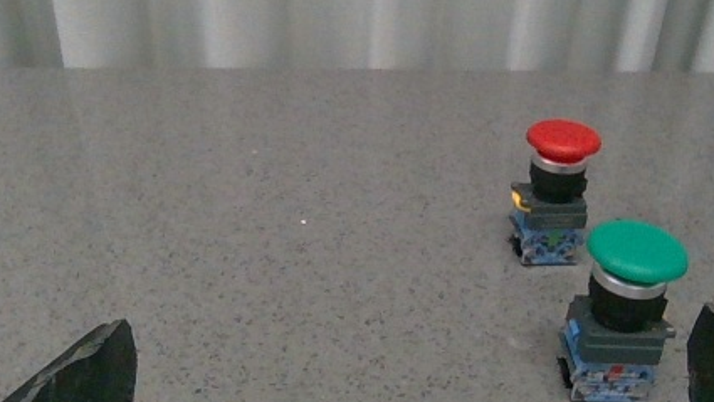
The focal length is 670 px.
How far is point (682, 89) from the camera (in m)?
0.64
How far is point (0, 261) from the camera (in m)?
0.38
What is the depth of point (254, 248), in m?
0.39
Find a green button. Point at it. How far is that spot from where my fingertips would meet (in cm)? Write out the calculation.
Where the fingertips would meet: at (406, 316), depth: about 10.2 cm
Green button: at (632, 251), depth: about 25.3 cm
Forward = object depth - fingertip depth = 25.3 - 10.2 = 15.1 cm
Right of the fingertips: about 10.1 cm
Down from the fingertips: about 0.3 cm
Straight-line distance = sqrt(forward^2 + right^2 + down^2) = sqrt(15.1^2 + 10.1^2 + 0.3^2) = 18.2 cm
